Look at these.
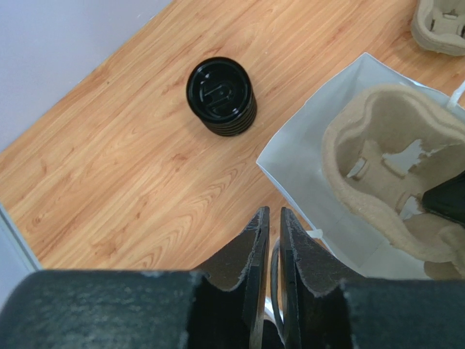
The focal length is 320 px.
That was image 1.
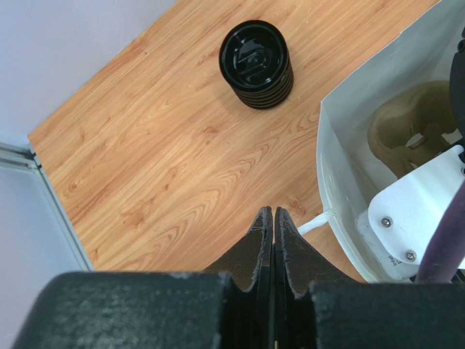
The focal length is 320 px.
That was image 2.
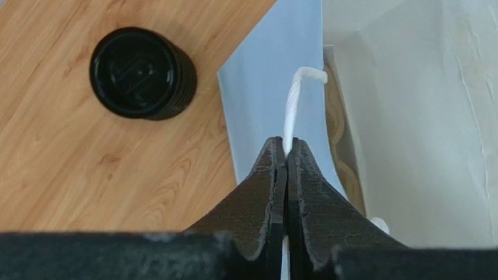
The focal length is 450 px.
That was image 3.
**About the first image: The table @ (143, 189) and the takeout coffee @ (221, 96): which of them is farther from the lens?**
The table lies farther out.

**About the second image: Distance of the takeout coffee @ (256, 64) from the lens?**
Somewhere near 41.0 centimetres.

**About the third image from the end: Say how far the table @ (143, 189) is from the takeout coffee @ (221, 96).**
That's roughly 20.7 centimetres.

